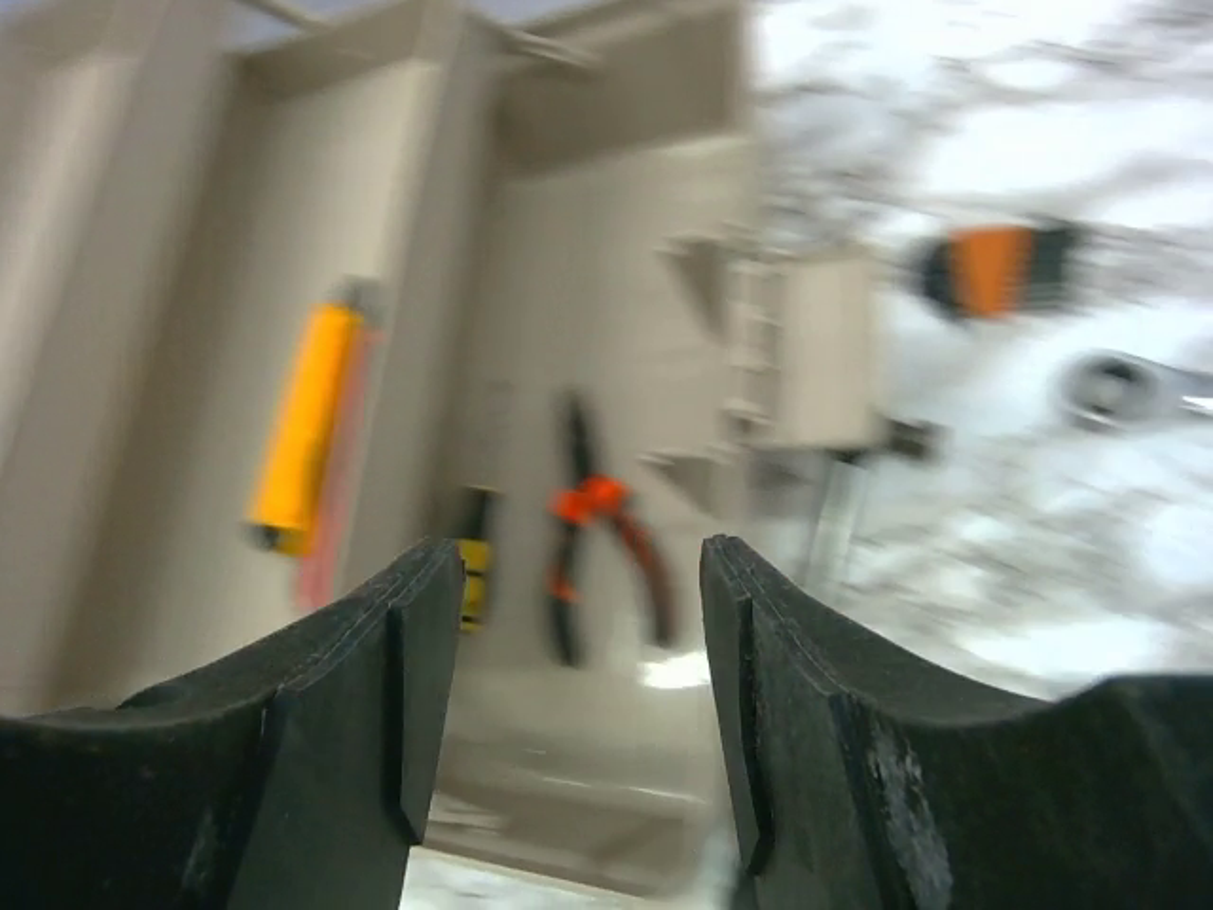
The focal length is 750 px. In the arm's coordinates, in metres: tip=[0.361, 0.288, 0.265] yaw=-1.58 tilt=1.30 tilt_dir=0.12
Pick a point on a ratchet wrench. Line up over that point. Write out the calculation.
Ratchet wrench: pixel (1113, 389)
Where the gripper would land: (822, 679)
Error right in the picture: about 0.147 m
Error up in the picture: about 0.117 m
Picture right, in the arm's axes = (cos(yaw), sin(yaw)) = (cos(-1.58), sin(-1.58)) = (-0.009, -1.000)
Picture up, in the arm's axes = (-sin(yaw), cos(yaw)) = (1.000, -0.009)
Move = error right * picture right + error up * picture up = 0.147 * (-0.009, -1.000) + 0.117 * (1.000, -0.009) = (0.116, -0.148) m
Target = tip + move = (0.361, 0.288) + (0.116, -0.148) = (0.477, 0.140) m
Length of the move = sqrt(0.116^2 + (-0.148)^2) = 0.188 m
Lined up to begin with (within 0.02 m)? 0.188 >= 0.02, so no
